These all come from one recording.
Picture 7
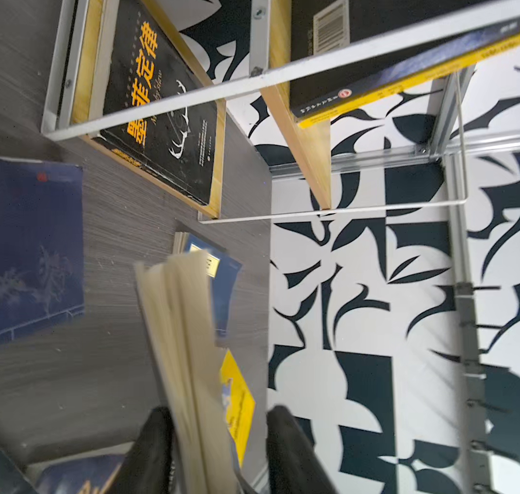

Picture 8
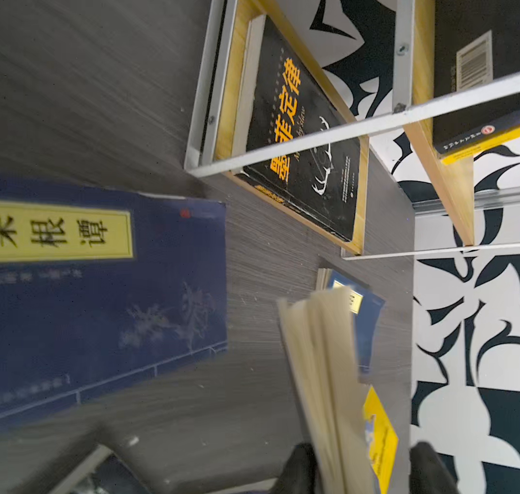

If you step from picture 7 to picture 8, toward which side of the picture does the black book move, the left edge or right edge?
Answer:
right edge
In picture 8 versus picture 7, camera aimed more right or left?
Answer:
left
